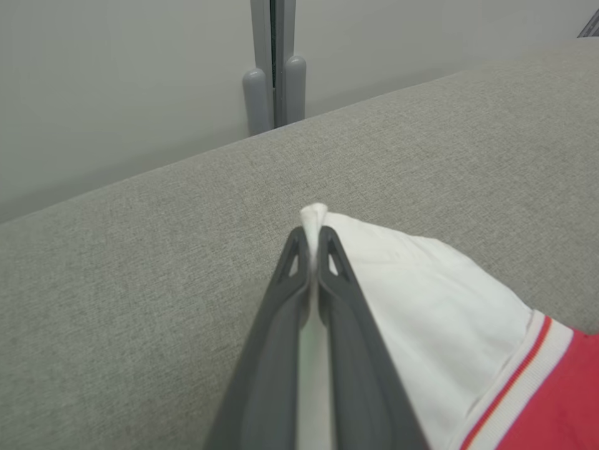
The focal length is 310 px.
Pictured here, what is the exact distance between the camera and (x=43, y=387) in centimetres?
16.3

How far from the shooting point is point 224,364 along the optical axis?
0.533 ft

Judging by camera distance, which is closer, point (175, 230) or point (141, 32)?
point (175, 230)

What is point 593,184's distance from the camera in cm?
20.8

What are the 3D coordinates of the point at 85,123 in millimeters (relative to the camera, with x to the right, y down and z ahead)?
(-294, -141, 433)

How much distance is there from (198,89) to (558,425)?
0.519 metres

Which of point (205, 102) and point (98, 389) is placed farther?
point (205, 102)

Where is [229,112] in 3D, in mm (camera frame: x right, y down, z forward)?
(-114, -189, 513)

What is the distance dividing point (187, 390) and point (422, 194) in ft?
0.599

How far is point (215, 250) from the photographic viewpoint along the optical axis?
0.197m

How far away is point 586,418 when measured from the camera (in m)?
0.137

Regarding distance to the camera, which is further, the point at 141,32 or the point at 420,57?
the point at 420,57

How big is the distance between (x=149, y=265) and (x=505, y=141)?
277 mm

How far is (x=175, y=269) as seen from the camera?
0.634ft

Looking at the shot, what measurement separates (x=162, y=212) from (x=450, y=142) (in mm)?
225

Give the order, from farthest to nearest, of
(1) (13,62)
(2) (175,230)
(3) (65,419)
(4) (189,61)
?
(4) (189,61), (1) (13,62), (2) (175,230), (3) (65,419)

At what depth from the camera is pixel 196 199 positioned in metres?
0.225

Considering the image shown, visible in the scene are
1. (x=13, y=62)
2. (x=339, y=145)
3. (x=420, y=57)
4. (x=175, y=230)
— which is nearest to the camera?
(x=175, y=230)

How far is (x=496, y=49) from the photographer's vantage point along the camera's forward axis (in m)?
0.649

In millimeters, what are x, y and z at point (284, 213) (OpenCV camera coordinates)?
(-9, -8, 209)

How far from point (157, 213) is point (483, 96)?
29.9 centimetres

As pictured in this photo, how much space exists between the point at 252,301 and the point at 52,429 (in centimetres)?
11.2

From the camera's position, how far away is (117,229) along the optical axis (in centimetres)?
21.5
